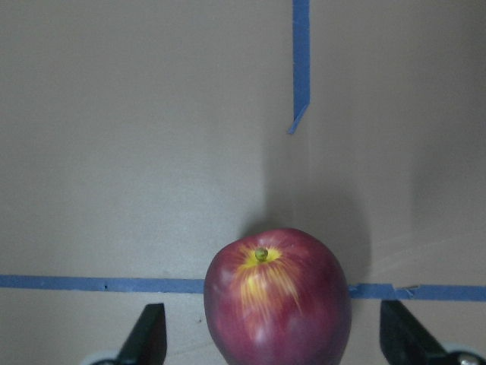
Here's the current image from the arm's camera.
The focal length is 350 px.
gripper lateral delta to the apple	3mm to the right.
wrist image vertical delta from the tool axis to the apple	4mm up.
